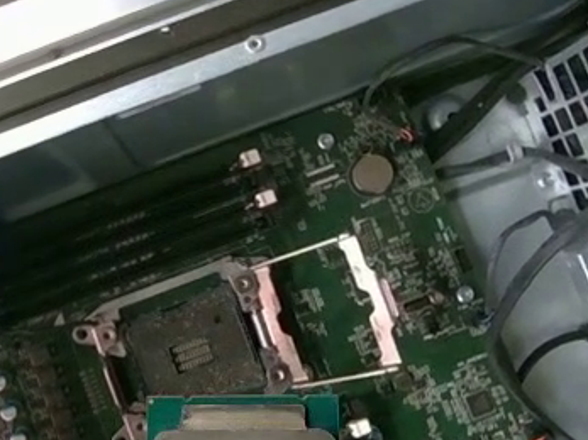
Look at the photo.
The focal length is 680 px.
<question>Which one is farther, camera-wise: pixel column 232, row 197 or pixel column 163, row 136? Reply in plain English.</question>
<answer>Between pixel column 163, row 136 and pixel column 232, row 197, the one that lies farther from the camera is pixel column 232, row 197.</answer>
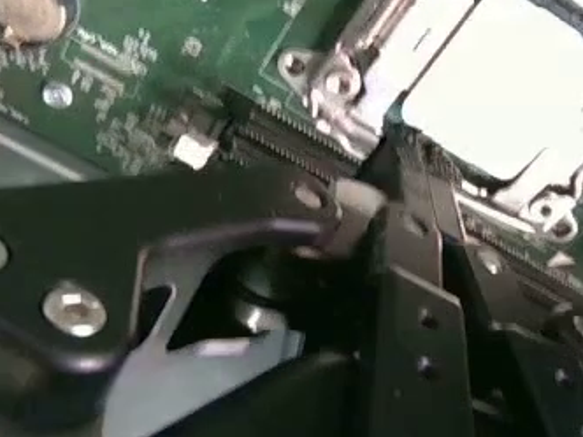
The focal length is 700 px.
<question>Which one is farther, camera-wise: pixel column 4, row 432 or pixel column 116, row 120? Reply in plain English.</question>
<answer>Between pixel column 116, row 120 and pixel column 4, row 432, the one that lies farther from the camera is pixel column 116, row 120.</answer>
